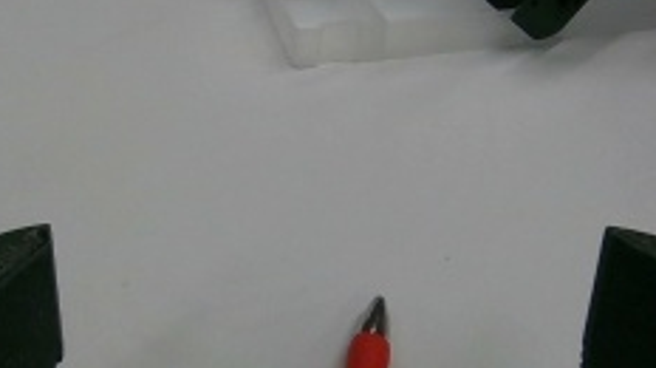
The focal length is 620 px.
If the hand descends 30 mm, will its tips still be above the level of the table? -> yes
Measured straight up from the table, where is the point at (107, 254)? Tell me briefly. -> The point at (107, 254) is 0 mm above the table.
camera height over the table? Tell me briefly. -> The camera is 159 mm above the table.
